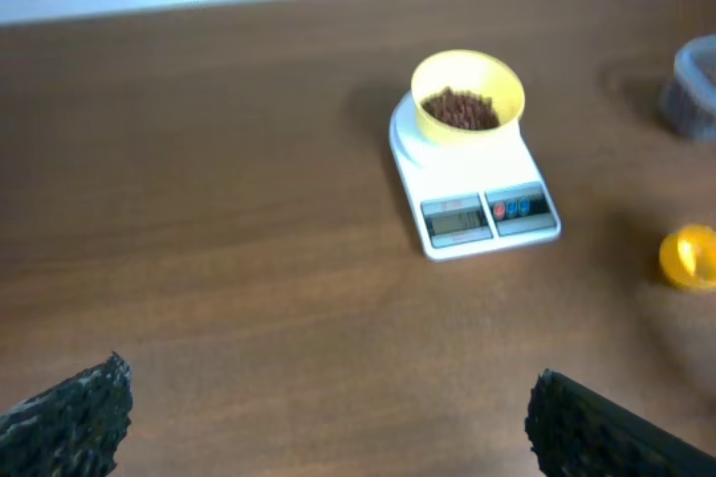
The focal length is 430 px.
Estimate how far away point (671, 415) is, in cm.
38.8
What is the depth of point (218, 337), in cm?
40.9
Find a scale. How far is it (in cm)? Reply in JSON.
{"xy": [479, 199], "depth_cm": 46.5}
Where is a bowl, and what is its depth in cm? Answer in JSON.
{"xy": [464, 70], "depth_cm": 48.9}
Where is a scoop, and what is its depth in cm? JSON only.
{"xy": [700, 265], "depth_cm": 44.0}
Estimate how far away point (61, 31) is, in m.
0.603
